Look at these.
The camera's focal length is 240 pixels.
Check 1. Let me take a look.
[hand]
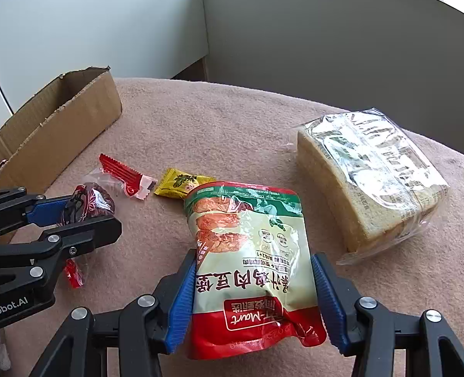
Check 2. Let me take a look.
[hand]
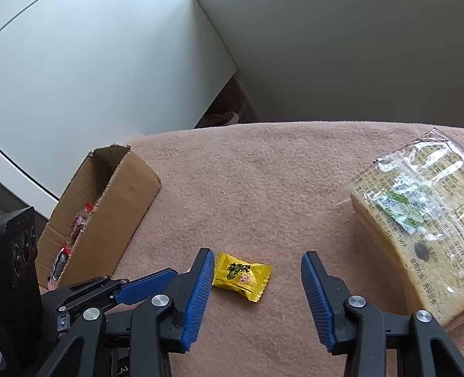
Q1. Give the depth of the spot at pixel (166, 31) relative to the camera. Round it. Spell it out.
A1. forty-eight centimetres

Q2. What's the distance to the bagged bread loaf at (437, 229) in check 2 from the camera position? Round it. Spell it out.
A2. nine centimetres

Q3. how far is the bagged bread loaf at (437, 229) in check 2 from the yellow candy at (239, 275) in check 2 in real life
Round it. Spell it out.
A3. thirteen centimetres

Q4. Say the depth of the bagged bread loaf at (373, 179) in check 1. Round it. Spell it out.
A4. thirteen centimetres

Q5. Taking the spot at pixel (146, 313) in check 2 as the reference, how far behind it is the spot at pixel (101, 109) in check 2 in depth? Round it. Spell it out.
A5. thirty-four centimetres

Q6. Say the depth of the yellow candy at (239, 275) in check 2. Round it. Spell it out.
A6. sixteen centimetres

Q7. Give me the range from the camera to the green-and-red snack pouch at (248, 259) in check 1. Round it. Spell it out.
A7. ten centimetres

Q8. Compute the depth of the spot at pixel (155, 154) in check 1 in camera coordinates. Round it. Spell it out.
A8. twenty-one centimetres

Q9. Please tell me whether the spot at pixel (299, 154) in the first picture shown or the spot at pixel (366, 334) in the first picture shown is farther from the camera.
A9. the spot at pixel (299, 154) in the first picture shown

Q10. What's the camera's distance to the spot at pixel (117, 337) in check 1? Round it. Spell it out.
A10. six centimetres

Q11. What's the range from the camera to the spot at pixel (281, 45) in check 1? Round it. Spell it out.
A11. fifty-nine centimetres

